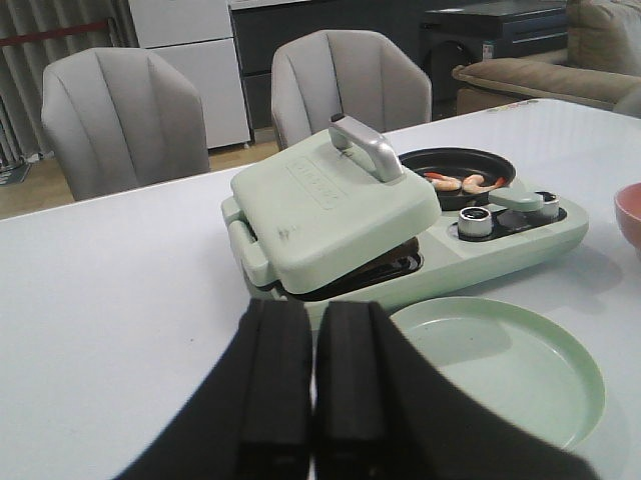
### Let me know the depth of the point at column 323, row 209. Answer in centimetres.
about 47.3 centimetres

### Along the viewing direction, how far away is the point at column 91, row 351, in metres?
about 0.499 metres

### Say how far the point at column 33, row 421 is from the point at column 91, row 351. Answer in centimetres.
about 8.8 centimetres

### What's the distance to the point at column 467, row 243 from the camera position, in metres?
about 0.497 metres

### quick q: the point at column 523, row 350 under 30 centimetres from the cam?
no

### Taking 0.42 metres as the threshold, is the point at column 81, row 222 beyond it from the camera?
yes

